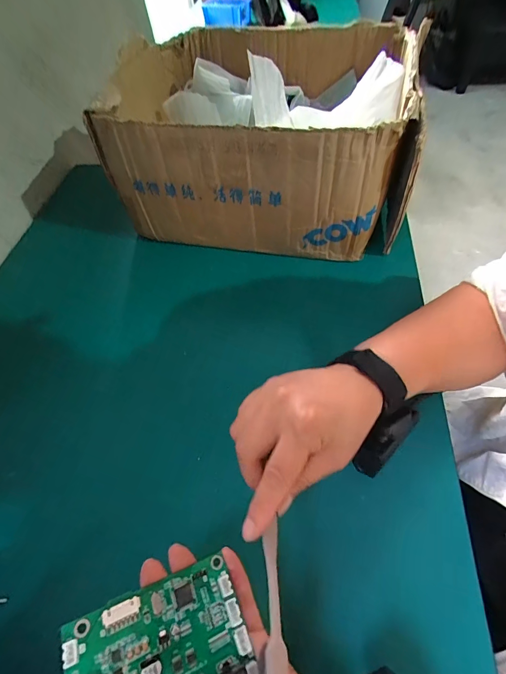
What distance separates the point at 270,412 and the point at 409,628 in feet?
0.634

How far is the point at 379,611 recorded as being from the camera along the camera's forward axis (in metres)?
0.254

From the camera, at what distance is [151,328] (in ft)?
1.419

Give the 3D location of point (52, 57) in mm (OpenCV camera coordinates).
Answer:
(-366, -510, 614)

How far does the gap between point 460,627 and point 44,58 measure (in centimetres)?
94.1

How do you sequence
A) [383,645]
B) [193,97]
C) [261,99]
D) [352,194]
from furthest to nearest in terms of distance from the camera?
[193,97] > [352,194] > [261,99] > [383,645]

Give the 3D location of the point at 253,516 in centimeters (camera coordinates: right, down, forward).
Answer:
(0.0, 11.6, 21.6)

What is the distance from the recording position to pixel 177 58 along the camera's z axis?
532mm

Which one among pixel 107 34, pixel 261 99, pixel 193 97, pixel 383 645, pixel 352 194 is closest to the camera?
pixel 383 645

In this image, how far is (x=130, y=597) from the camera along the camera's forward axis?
0.198 m

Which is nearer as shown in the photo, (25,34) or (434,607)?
(434,607)

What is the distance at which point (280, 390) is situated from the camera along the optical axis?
0.240 metres

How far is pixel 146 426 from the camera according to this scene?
0.370m

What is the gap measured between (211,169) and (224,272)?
125 millimetres

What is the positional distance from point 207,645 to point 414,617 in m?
0.162

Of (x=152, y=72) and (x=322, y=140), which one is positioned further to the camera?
(x=152, y=72)

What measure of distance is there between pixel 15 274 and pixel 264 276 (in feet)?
1.206

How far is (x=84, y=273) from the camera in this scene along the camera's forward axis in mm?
480

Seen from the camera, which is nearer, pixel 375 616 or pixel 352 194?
pixel 375 616

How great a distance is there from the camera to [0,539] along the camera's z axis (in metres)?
0.292

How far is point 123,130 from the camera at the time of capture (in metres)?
0.369

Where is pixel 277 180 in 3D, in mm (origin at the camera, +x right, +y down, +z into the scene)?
(27, -172, 371)

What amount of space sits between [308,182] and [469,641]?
0.417 metres
